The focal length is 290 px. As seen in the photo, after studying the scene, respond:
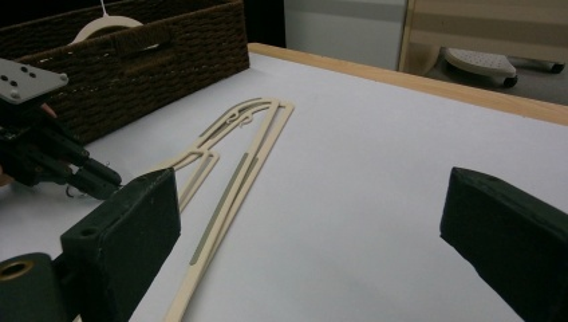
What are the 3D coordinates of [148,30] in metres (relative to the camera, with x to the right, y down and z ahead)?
(-0.188, -0.181, 0.401)

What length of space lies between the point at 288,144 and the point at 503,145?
238 mm

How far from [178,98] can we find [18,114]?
239mm

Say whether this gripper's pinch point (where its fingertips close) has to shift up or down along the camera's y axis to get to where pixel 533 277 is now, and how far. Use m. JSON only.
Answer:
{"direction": "down", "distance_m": 0.020}

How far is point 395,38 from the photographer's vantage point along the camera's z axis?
4.595ft

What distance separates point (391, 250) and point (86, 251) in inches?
8.78

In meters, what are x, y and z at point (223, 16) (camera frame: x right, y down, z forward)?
(-0.099, -0.237, 0.477)

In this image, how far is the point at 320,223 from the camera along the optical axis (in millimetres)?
261

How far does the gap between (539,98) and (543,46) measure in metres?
0.48

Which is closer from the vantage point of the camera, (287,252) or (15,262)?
(15,262)

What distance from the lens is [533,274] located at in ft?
0.22

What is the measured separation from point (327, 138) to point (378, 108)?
0.10m

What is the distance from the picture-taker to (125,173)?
34.5 cm

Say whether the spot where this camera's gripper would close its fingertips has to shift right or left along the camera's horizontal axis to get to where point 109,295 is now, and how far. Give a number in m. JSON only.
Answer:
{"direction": "left", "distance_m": 0.045}

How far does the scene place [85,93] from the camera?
375mm

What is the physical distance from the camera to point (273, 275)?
227 millimetres

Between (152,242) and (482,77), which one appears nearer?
(152,242)

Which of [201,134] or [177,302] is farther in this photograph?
[201,134]

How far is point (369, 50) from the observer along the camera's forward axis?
1498mm

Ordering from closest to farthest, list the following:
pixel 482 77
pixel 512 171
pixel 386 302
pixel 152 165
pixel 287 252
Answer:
pixel 386 302 < pixel 287 252 < pixel 512 171 < pixel 152 165 < pixel 482 77

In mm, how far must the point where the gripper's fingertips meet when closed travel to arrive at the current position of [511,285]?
67

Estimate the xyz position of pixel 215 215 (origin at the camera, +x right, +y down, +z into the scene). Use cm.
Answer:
(-6.5, 5.2, 27.9)

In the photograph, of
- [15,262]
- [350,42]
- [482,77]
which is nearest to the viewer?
[15,262]

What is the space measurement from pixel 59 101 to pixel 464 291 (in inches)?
18.29

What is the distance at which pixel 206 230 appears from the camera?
266mm

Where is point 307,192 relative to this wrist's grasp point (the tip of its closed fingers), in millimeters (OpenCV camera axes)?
(15, 25, 180)

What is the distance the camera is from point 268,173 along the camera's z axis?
321 mm
